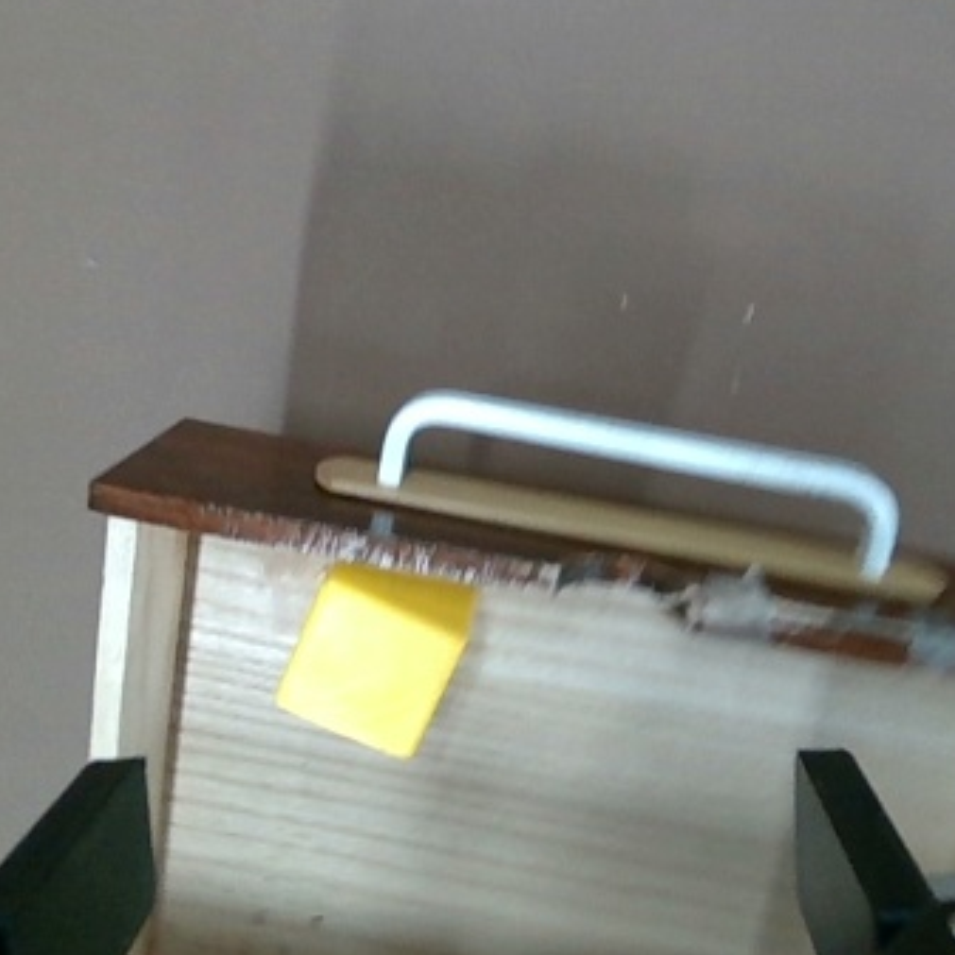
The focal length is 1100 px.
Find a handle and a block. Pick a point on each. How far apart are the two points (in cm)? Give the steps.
Handle: at (639, 454), depth: about 35.5 cm
Block: at (372, 658), depth: about 35.2 cm
Gap across the image: about 10.8 cm
Depth gap = 35.5 - 35.2 = 0.3 cm
Distance = sqrt(gap across the image^2 + depth gap^2) = sqrt(10.8^2 + 0.3^2) = 10.8 cm
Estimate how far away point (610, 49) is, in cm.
44.7
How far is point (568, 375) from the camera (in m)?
0.49
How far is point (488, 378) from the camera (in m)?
0.49
